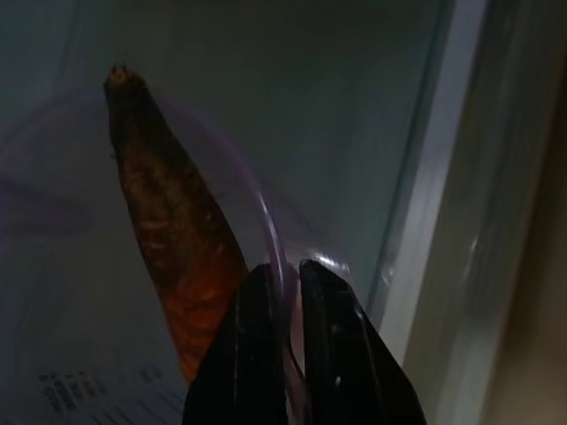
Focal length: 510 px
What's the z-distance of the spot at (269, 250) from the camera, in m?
roughly 0.108 meters
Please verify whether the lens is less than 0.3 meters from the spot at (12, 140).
yes
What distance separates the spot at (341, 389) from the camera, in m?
roughly 0.072 meters
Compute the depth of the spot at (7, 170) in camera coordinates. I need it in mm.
roughly 134 millimeters
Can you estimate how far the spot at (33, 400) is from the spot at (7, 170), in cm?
roughly 6.4 centimeters
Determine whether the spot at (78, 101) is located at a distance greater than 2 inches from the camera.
yes
